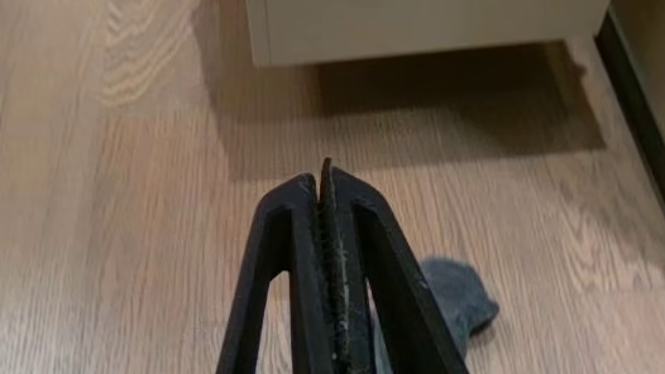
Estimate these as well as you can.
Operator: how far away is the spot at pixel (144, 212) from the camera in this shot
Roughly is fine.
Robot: ~35 in
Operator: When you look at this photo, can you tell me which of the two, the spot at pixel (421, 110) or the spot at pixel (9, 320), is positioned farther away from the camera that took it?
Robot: The spot at pixel (421, 110)
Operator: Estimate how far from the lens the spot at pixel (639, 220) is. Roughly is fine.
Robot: ~36 in
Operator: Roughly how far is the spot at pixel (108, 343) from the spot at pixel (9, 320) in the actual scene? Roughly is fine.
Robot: ~4 in
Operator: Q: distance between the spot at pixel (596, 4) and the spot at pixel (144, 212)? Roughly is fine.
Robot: ~21 in
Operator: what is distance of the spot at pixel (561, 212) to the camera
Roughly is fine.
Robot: ~36 in
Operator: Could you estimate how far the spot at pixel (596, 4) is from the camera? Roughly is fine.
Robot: ~35 in
